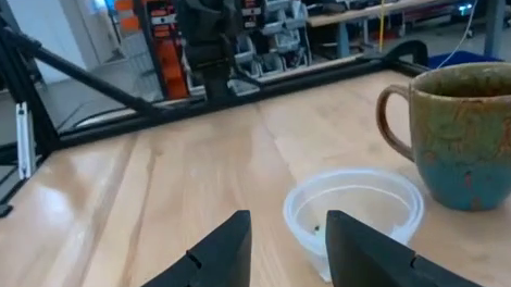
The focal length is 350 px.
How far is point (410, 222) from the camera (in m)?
0.24
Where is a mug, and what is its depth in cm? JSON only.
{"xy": [480, 103], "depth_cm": 24.8}
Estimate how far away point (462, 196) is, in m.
0.30
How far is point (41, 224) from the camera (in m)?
0.45
